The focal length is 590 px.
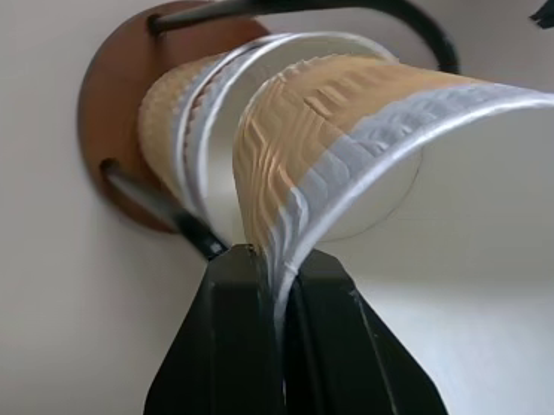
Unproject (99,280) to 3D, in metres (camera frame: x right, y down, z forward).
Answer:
(-0.083, 0.034, 0.267)

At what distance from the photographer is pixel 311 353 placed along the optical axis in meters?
0.069

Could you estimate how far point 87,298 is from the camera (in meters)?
0.265

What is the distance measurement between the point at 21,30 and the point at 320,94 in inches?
6.54

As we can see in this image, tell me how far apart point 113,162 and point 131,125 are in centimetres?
1.9

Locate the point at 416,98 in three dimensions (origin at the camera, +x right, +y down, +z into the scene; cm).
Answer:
(2.1, -1.6, 9.1)

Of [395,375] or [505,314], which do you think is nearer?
[395,375]

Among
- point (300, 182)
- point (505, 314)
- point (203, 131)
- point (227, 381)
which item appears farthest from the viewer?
point (203, 131)

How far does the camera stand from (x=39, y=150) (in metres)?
0.238

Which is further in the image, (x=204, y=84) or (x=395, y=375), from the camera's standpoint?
(x=204, y=84)

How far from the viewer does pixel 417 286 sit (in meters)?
0.137

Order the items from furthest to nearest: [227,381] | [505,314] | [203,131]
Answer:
[203,131]
[505,314]
[227,381]

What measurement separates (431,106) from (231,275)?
0.038 meters

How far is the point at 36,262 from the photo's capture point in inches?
9.81

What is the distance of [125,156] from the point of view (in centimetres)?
25.8

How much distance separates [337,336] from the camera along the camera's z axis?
7.1cm

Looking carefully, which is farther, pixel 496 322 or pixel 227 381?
pixel 496 322

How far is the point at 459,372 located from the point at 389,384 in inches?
2.27

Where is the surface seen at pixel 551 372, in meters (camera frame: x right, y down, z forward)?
(0.048, 0.029, 0.112)

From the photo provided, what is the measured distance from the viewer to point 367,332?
72mm

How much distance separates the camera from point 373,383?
0.067 meters

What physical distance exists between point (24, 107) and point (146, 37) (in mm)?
61

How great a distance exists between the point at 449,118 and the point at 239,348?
4.3 cm
